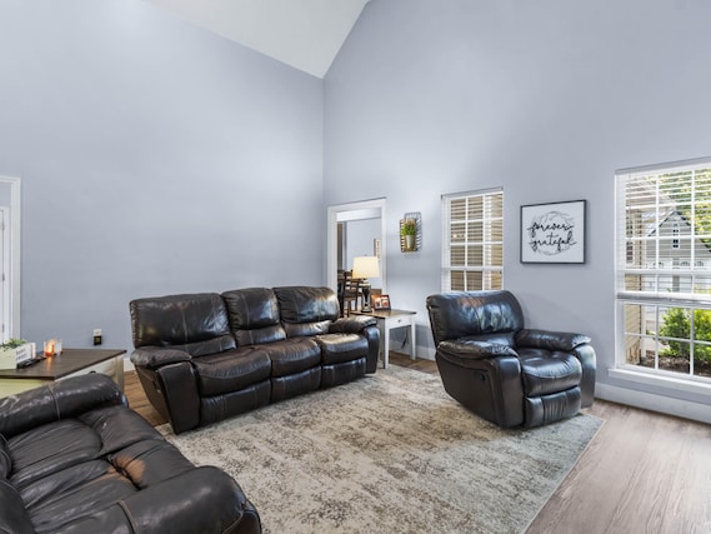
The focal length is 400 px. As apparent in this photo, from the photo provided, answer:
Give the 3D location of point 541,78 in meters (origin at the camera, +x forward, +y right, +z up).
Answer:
(4.04, 1.87, 1.90)

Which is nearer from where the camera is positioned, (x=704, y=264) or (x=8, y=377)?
(x=8, y=377)

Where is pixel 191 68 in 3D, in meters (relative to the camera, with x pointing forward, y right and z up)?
(4.98, -2.05, 2.49)

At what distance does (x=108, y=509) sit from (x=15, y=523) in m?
0.26

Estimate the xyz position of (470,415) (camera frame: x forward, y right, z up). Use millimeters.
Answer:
(3268, 937, -1214)

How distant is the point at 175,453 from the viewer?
1.67 meters

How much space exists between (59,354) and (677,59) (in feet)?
18.0

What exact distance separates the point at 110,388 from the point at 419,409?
2.32 m

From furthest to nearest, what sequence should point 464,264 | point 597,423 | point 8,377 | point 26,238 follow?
point 464,264 → point 26,238 → point 597,423 → point 8,377

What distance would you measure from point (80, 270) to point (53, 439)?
2.91 metres

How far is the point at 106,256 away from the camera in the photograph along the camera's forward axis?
4.36 m

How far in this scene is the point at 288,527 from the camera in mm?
1945

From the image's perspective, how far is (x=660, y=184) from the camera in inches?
136

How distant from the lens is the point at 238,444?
2801mm

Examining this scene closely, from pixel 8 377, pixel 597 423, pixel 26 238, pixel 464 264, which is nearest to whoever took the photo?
pixel 8 377

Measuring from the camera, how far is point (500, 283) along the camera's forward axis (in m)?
4.59

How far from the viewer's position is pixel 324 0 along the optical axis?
5.44 meters

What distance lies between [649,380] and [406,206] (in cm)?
314

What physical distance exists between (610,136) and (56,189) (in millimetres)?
5360

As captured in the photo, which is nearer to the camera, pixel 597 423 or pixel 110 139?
pixel 597 423

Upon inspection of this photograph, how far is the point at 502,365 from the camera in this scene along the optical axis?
2.89 m

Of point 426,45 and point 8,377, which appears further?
point 426,45

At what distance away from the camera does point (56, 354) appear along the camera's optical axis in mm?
3087
